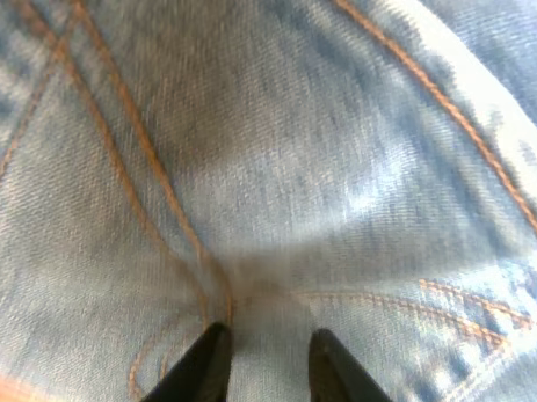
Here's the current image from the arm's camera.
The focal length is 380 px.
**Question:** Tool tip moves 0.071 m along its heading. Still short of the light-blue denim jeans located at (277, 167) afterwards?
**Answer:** no

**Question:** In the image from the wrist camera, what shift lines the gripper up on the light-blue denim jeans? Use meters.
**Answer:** 0.002 m right; 0.036 m up

